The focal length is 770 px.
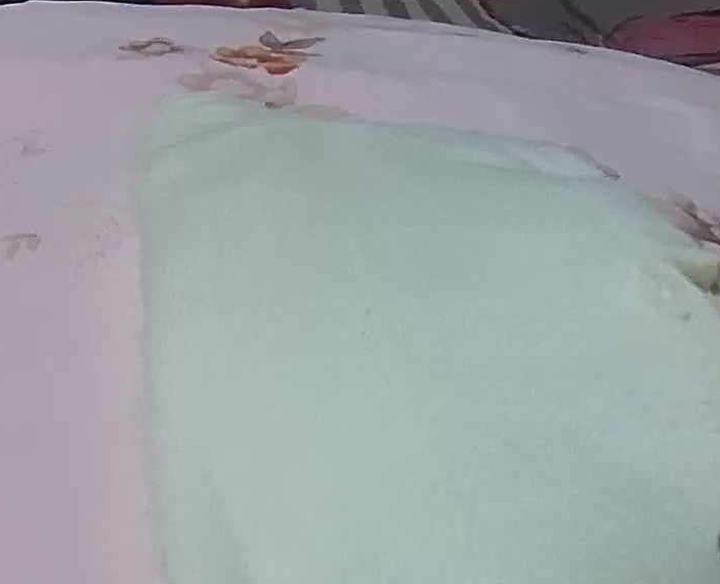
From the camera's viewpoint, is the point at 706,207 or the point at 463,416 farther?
the point at 706,207

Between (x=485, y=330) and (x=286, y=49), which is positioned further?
(x=286, y=49)

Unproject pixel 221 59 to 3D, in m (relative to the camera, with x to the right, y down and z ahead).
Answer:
(-0.085, -0.148, 0.457)

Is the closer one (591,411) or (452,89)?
(591,411)

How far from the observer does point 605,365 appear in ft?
0.700

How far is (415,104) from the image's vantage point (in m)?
0.444

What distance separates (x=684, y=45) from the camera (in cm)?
144.1

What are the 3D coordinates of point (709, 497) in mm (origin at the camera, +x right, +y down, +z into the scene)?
(95, 52, 185)

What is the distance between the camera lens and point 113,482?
0.197 m

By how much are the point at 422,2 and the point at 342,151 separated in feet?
5.513

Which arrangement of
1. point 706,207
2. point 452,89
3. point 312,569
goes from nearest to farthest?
point 312,569 → point 706,207 → point 452,89

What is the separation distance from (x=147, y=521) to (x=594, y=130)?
1.267ft

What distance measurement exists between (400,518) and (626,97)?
46.0cm

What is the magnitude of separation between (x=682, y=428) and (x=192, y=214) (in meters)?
0.179

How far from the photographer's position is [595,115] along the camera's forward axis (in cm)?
49.4

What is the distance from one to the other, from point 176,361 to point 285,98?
9.71 inches

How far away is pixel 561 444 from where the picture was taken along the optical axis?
19.1 cm

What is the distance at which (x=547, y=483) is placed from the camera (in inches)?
7.14

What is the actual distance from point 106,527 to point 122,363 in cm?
6.6

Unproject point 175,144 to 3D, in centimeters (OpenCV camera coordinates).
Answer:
(-7.7, -6.5, 31.4)

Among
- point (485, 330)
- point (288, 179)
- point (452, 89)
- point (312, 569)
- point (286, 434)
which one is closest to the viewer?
point (312, 569)

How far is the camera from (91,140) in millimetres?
365

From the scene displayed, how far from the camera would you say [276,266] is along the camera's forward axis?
0.790ft
